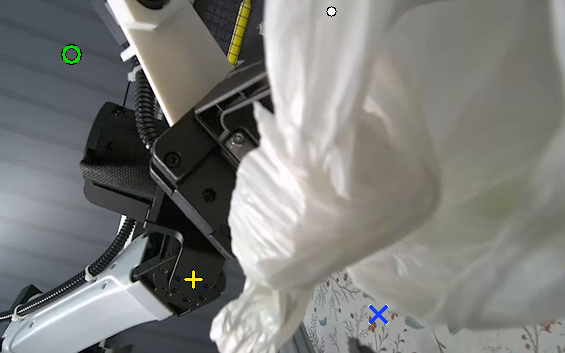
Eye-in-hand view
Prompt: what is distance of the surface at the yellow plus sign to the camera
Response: 10.2 inches

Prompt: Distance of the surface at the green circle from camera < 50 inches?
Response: yes

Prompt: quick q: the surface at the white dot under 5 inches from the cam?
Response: yes

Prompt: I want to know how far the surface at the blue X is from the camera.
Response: 18.5 inches

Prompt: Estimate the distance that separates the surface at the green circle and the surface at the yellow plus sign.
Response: 20.7 inches

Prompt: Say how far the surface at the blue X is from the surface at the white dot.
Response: 18.7 inches

